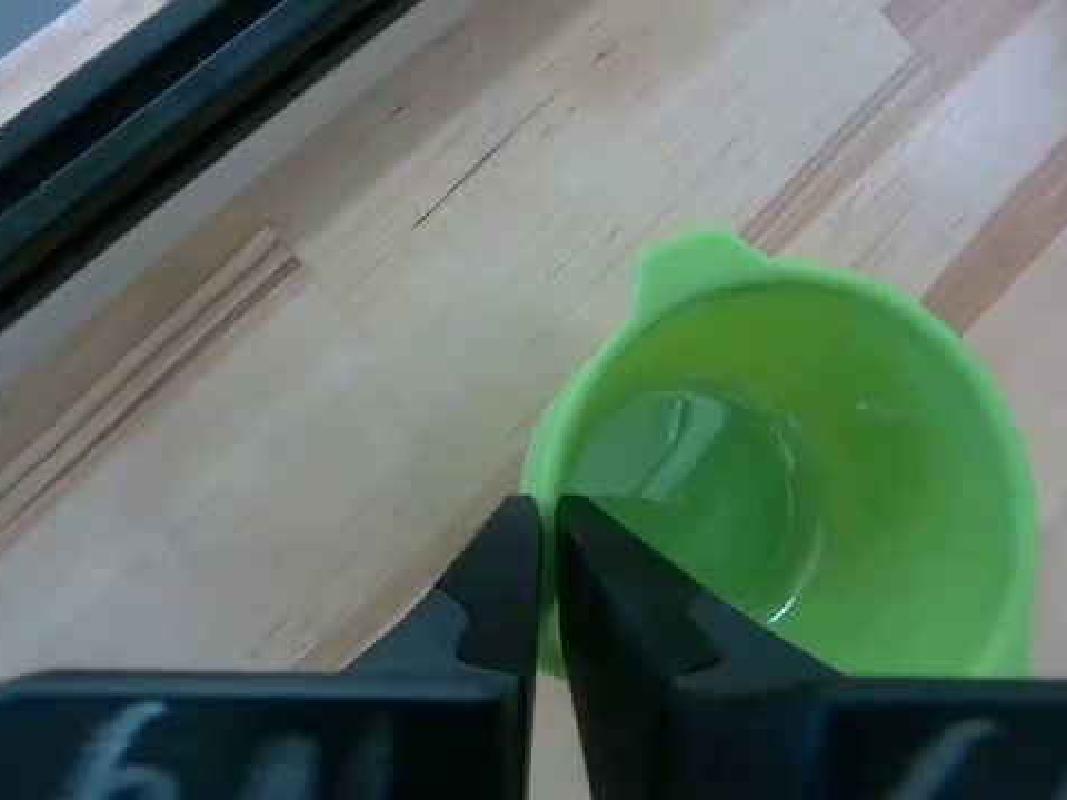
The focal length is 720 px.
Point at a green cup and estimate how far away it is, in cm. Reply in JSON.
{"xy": [781, 425], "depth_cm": 14.6}
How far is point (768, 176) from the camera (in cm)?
16.7
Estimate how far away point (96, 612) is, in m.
0.142
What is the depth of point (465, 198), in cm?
15.8
